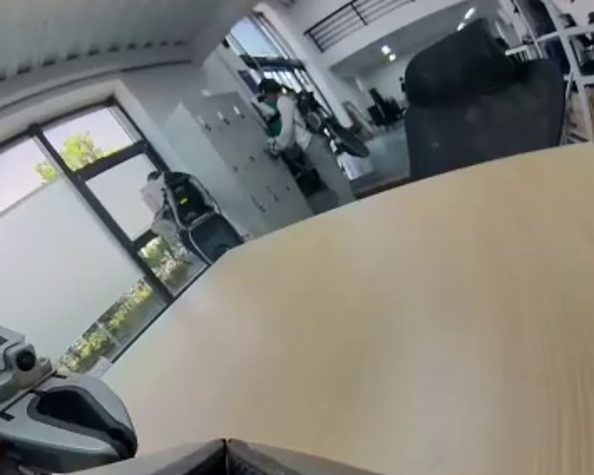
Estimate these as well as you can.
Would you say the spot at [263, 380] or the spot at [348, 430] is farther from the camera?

Probably the spot at [263, 380].

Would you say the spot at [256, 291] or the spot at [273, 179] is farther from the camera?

Probably the spot at [273, 179].

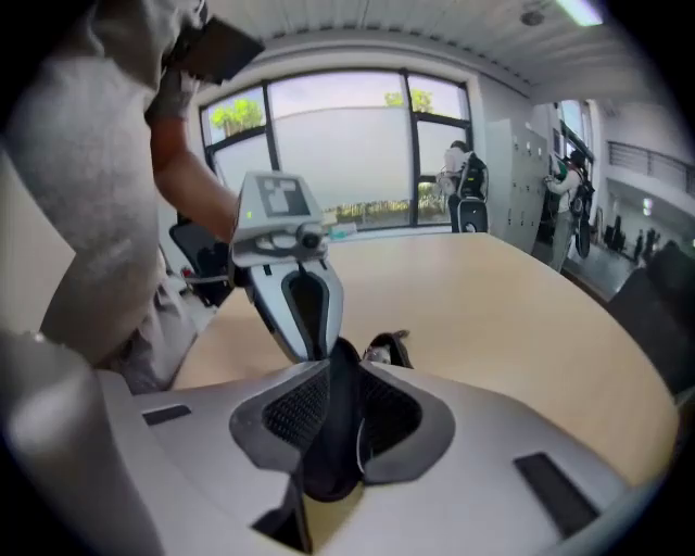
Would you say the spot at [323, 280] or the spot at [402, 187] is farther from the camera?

Probably the spot at [402, 187].

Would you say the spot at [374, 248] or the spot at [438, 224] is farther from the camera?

Probably the spot at [438, 224].

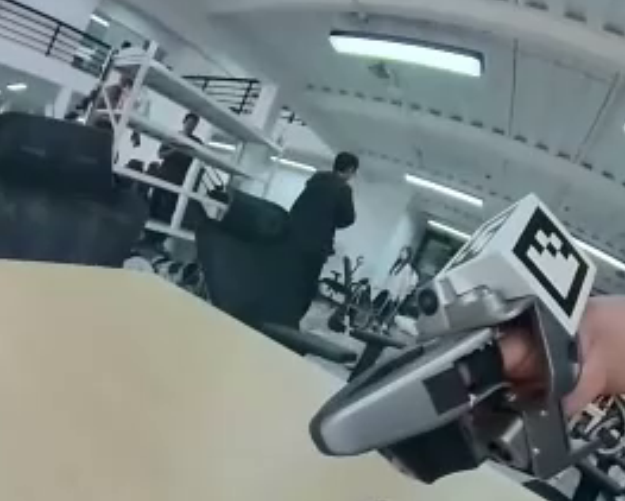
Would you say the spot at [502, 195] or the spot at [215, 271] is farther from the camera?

Probably the spot at [502, 195].

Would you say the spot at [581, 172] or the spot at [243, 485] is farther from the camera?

Probably the spot at [581, 172].

